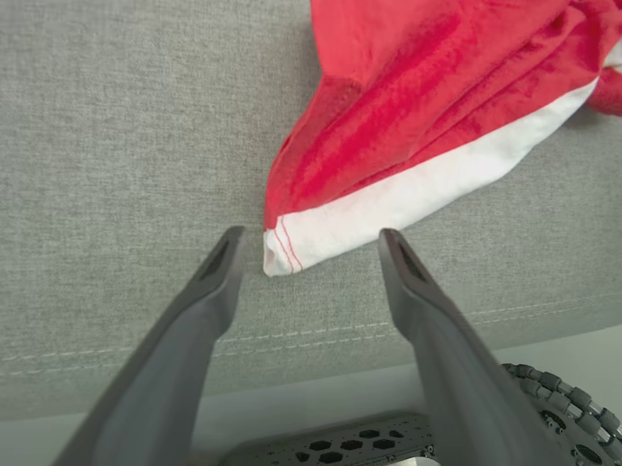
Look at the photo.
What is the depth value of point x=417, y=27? roughly 123 mm
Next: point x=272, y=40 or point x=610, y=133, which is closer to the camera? point x=272, y=40
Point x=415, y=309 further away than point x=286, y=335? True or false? false
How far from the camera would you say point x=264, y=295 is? roughly 137 mm
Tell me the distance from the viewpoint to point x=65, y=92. roughly 116 mm
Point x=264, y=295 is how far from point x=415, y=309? roughly 72 mm
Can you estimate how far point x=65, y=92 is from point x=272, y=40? roughly 86 mm
